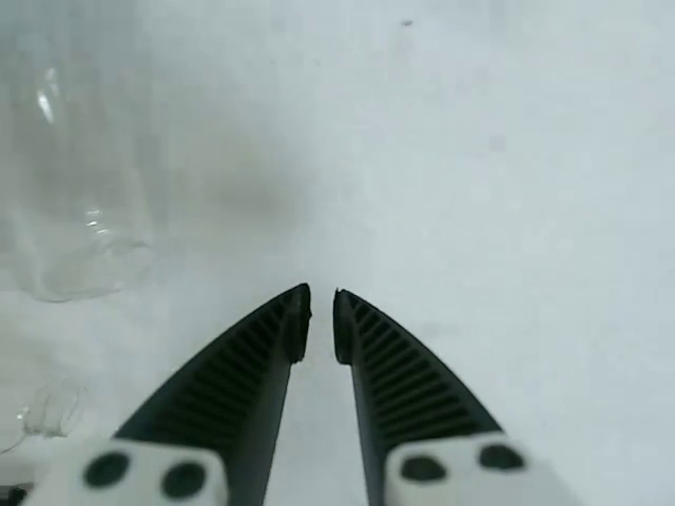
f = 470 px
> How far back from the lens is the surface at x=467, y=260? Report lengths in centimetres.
Approximately 16.1 centimetres.
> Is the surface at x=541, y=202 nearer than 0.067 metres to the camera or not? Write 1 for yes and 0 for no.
0
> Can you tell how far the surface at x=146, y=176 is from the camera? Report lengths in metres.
Approximately 0.153 metres.
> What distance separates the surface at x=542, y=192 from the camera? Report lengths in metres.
Approximately 0.150 metres.
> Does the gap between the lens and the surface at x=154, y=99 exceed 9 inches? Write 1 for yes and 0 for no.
0
